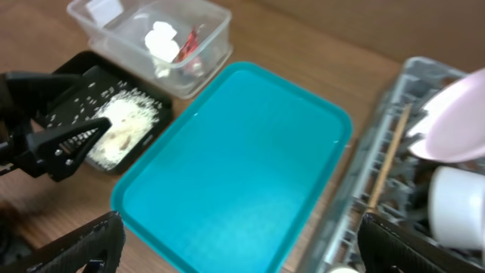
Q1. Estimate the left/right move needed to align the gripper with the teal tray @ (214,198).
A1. 46 mm to the left

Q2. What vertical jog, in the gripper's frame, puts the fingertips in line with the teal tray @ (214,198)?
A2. 205 mm down

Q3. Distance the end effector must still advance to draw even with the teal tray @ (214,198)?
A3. Around 272 mm

